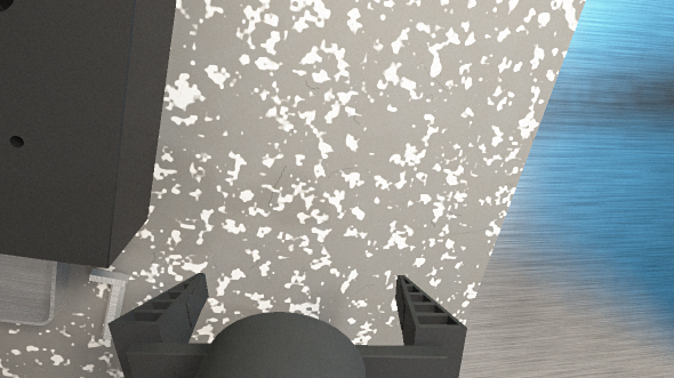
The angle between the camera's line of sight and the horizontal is 69 degrees.
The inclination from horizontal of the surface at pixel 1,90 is 0 degrees.
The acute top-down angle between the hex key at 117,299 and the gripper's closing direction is 71 degrees.
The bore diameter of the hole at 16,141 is 5mm.
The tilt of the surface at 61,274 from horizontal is 88 degrees.
